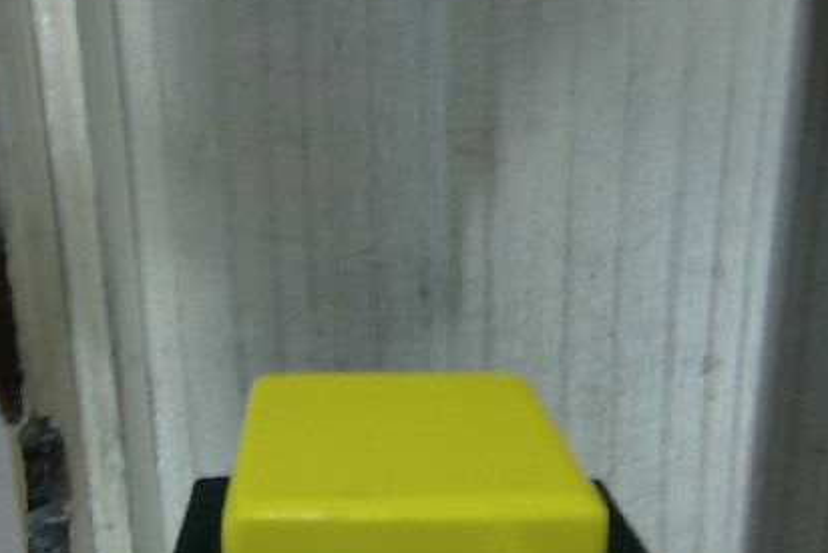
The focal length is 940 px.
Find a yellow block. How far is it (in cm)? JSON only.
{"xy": [415, 523], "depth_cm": 11.9}
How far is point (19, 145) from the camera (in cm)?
16.5
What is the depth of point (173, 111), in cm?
21.7
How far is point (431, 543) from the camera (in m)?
0.12
